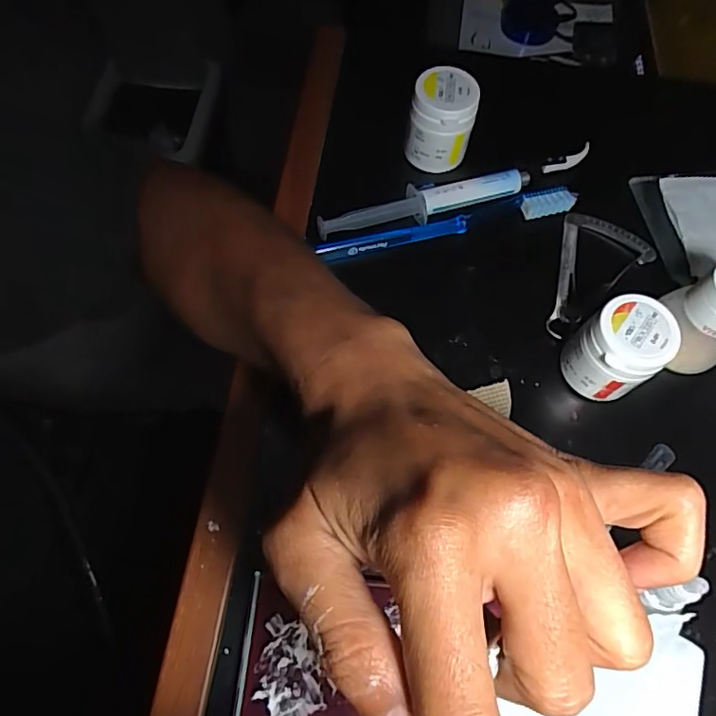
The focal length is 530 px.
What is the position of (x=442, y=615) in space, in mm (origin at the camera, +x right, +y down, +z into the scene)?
(20, 60, 124)

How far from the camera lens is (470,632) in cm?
12.4

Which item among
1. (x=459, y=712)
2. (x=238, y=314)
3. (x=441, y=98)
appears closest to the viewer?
(x=459, y=712)

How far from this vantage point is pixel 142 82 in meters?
1.031

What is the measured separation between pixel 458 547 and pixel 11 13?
2063 mm

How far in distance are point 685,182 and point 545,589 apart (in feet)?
1.168

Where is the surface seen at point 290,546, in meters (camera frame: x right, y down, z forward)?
(-0.019, 0.054, 0.150)

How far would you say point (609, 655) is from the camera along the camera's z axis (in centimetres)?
14.4

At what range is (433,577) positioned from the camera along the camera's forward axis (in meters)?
0.125

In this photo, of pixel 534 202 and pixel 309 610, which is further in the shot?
pixel 534 202

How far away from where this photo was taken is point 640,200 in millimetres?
377

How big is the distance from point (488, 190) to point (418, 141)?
0.189ft

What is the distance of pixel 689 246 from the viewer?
1.146 feet

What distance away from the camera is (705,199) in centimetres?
37.0

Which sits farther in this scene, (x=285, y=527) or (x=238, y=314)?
(x=238, y=314)

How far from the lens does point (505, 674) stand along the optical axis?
0.472 ft

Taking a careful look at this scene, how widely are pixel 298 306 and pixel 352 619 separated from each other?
0.124 m

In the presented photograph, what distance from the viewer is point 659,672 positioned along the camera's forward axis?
0.829ft

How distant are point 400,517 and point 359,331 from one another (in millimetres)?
91

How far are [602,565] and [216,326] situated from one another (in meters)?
0.200

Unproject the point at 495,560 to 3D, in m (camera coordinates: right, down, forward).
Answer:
(0.035, 0.051, 0.135)

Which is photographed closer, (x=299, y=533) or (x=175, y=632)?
(x=299, y=533)

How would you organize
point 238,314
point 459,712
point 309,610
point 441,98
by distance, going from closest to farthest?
point 459,712, point 309,610, point 238,314, point 441,98
